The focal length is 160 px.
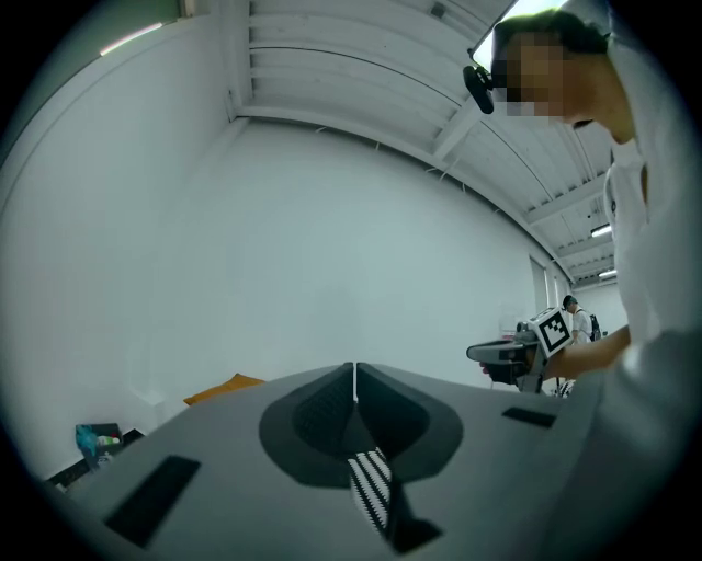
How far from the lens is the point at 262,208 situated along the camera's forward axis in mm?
961

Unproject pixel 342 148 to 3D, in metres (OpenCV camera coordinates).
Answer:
(-0.089, -1.204, 1.263)

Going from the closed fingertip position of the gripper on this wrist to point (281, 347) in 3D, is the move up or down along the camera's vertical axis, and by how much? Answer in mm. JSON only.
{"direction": "down", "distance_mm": 311}

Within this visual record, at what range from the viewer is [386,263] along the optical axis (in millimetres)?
1089

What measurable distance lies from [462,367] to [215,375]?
1.652 m

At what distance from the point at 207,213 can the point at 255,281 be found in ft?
1.992

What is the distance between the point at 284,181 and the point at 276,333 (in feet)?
3.415

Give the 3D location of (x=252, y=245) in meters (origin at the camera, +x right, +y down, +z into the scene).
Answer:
(-0.598, -0.209, 0.893)

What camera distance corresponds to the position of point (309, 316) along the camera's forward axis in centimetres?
89.5

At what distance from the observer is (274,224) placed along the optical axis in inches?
37.83

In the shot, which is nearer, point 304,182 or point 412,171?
point 304,182

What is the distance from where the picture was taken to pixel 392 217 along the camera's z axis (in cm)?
119.5

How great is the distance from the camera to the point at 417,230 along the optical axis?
4.028 feet

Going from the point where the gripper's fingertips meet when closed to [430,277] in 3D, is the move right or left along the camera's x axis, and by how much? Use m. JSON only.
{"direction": "right", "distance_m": 0.569}

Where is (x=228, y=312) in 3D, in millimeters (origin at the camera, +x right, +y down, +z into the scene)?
(-681, 178, 777)

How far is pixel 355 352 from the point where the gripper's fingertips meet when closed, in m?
0.876

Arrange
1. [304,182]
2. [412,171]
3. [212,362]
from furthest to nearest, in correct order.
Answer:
1. [412,171]
2. [304,182]
3. [212,362]

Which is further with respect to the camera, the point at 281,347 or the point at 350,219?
the point at 350,219

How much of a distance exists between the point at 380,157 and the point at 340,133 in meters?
0.483

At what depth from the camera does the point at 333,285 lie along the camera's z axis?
970mm

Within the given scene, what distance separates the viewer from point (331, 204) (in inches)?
43.05

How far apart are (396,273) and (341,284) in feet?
1.259

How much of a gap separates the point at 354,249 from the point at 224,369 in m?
1.051

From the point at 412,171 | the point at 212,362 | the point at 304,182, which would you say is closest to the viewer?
the point at 212,362

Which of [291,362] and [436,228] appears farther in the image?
[436,228]

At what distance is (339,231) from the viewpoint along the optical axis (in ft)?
3.471

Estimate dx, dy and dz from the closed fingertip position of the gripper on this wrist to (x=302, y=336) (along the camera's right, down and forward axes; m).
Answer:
(-0.284, 0.256, 0.749)
